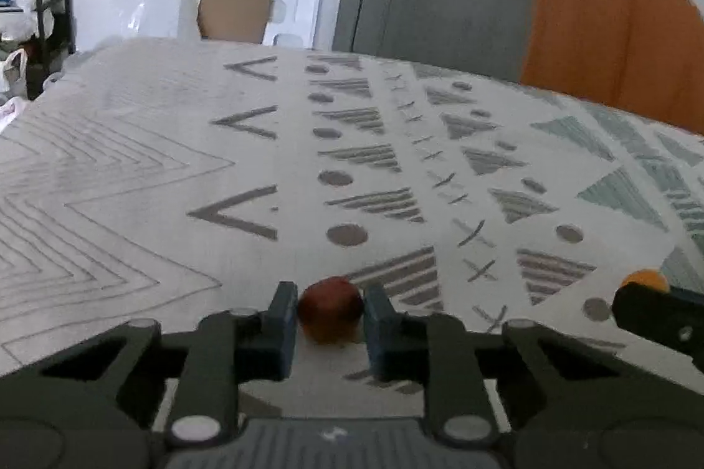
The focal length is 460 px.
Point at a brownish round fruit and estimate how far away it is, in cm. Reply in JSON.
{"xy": [329, 307], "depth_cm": 16.3}
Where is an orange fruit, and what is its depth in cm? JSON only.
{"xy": [654, 279], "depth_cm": 15.2}
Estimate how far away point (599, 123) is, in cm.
38.9
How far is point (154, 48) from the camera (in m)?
0.37
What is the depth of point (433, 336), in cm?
9.3
